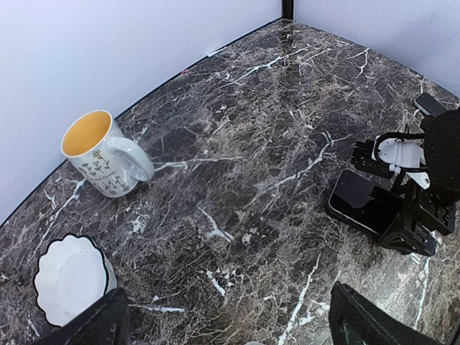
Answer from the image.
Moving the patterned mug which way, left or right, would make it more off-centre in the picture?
left
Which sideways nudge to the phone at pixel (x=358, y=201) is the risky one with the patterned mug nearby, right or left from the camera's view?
left
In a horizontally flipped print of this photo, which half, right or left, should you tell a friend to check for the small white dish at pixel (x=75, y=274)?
right
